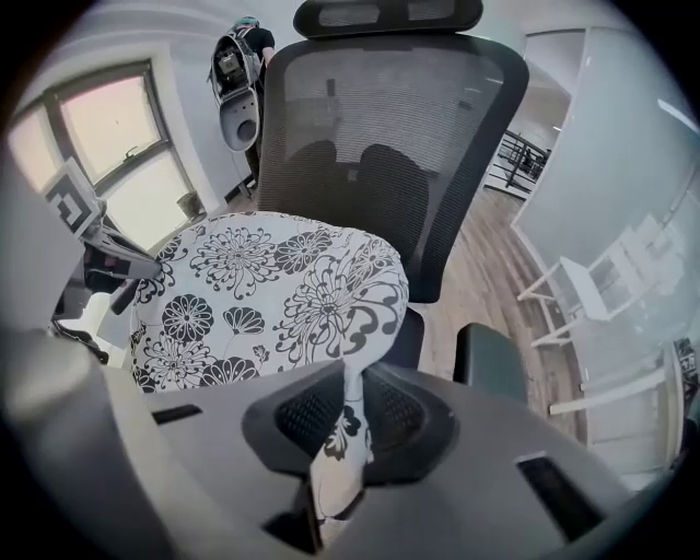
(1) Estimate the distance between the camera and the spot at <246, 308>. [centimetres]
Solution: Maybe 18.4 cm.
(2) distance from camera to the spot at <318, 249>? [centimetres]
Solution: It's 20.7 cm away.
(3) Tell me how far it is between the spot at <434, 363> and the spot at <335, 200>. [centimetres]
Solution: It comes to 78.2 cm.
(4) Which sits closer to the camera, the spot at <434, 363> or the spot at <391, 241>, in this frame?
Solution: That's the spot at <391, 241>.
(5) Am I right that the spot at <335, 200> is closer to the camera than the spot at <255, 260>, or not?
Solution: no
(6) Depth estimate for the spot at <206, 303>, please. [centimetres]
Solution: Depth: 18.2 cm.
